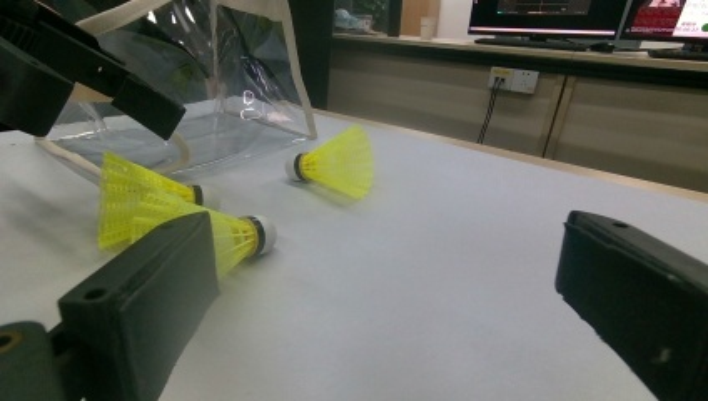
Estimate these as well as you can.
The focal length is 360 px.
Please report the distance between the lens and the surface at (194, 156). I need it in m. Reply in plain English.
Seen from the camera, the surface at (194, 156) lies at a depth of 0.397 m.
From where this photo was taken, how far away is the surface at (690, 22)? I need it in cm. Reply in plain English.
Measured from the camera, the surface at (690, 22) is 125.0 cm away.
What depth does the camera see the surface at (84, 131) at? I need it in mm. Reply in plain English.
Seen from the camera, the surface at (84, 131) lies at a depth of 416 mm.
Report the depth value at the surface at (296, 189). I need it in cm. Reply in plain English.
From where the picture was taken, the surface at (296, 189) is about 34.2 cm away.
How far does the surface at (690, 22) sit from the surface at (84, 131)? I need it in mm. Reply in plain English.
The distance of the surface at (84, 131) from the surface at (690, 22) is about 1775 mm.
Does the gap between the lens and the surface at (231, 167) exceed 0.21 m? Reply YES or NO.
YES
